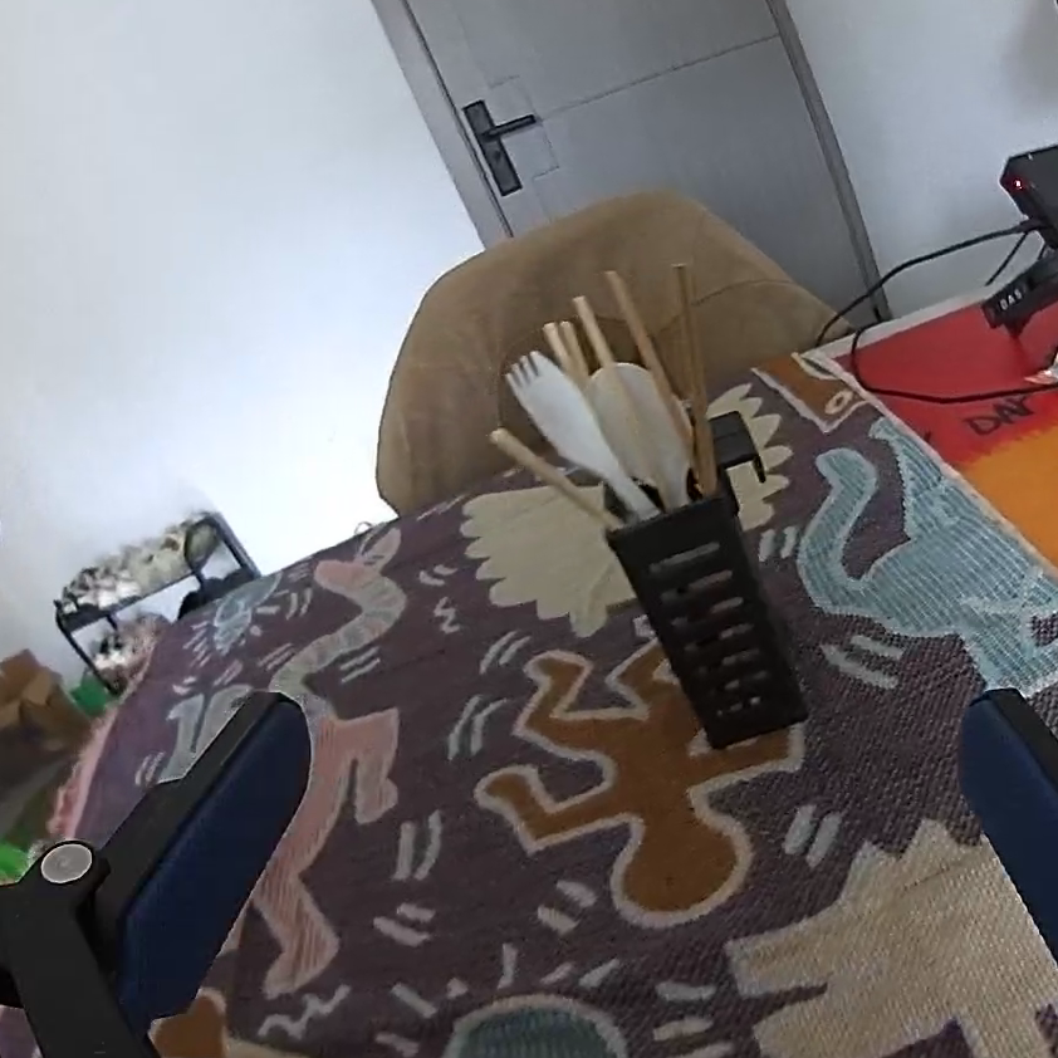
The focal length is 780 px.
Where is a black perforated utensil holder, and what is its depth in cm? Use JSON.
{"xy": [684, 562], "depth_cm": 27.8}
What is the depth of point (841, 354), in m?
0.637
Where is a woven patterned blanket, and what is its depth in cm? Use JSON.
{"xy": [552, 970], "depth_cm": 24.9}
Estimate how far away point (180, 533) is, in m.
1.771
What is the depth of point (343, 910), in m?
0.307
